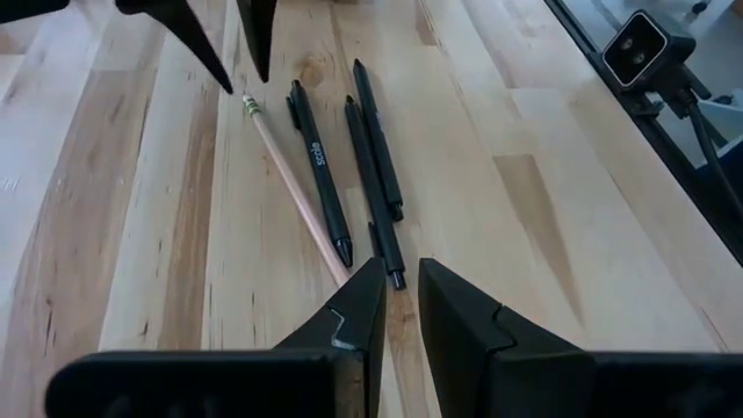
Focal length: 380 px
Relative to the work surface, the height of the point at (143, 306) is 0.000 metres.
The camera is 0.183 metres above the work surface.
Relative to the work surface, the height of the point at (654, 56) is 0.039 metres.
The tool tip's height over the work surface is 0.082 metres.
